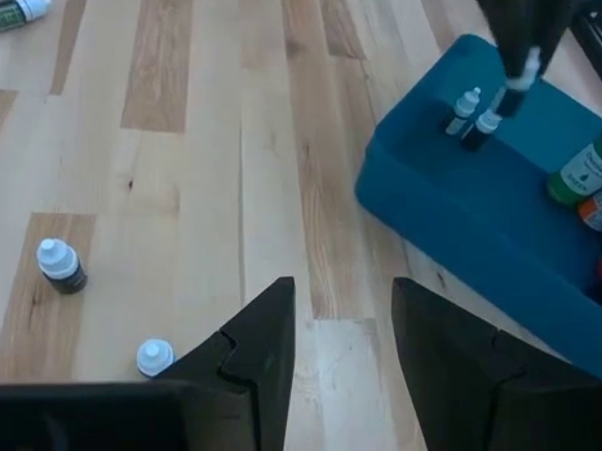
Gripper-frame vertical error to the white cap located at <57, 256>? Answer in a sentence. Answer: The up/down move of the end effector in its own frame that lines it up with the white cap located at <57, 256> is 3.6 cm down.
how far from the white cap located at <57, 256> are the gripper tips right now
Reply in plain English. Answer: Straight-line range from the fingertips to the white cap located at <57, 256>: 17.2 cm.
